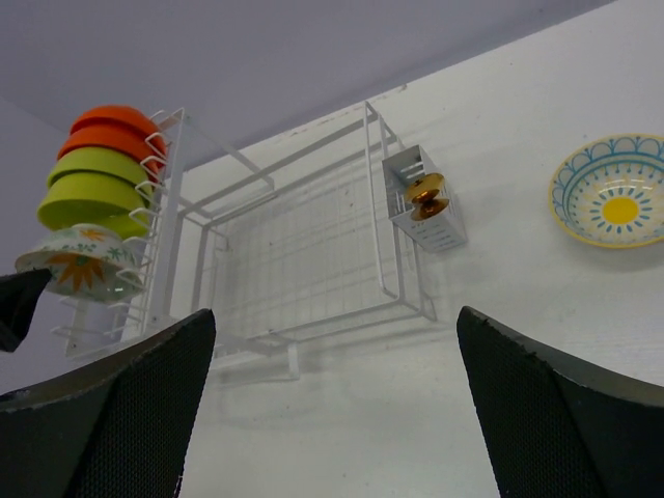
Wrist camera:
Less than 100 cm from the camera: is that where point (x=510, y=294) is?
yep
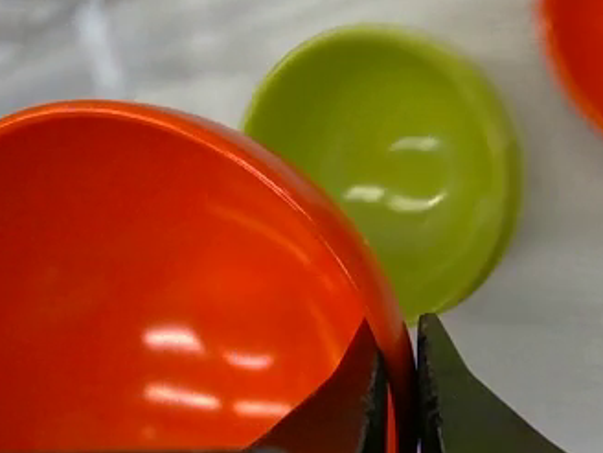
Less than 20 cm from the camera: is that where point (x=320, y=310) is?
yep
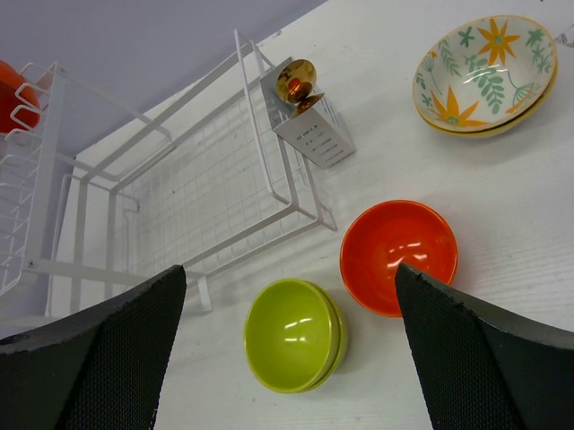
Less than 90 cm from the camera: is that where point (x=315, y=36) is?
yep
